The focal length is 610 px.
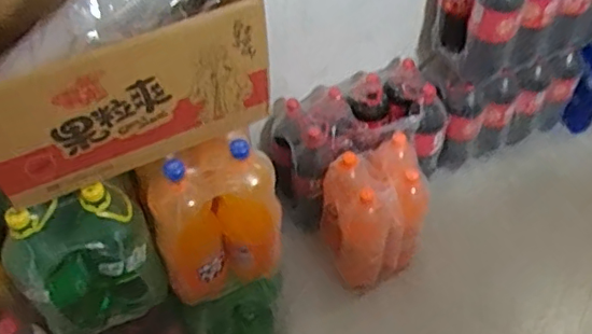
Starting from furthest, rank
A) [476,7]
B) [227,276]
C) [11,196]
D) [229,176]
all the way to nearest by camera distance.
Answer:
1. [476,7]
2. [227,276]
3. [229,176]
4. [11,196]

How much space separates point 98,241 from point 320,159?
0.69 meters

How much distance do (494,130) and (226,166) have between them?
0.99 metres

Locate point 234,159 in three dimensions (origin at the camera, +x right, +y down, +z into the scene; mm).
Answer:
(-96, -11, 940)

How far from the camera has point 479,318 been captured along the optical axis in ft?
4.92

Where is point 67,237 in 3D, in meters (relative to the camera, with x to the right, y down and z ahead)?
(-0.331, 0.102, 0.879)

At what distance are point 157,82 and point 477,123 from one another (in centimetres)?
106.4

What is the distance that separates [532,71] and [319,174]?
0.63m

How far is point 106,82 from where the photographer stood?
0.76 metres

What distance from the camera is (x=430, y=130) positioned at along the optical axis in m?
1.59

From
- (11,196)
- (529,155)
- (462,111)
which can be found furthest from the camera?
(529,155)

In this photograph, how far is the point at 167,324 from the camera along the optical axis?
1.17 metres

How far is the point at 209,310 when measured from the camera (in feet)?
3.93

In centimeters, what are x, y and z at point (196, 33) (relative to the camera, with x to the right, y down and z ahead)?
(-12.8, -17.0, 78.0)

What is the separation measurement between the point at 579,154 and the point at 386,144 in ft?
2.34

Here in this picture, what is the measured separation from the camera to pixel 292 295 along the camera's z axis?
5.003 feet

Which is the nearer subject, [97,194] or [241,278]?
[97,194]

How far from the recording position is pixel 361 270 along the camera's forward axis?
4.878 feet

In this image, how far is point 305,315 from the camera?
1.51 m

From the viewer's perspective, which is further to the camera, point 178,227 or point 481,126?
point 481,126

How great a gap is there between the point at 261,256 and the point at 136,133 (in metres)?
0.36

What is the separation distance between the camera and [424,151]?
153.3 centimetres

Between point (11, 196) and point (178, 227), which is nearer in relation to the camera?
point (11, 196)
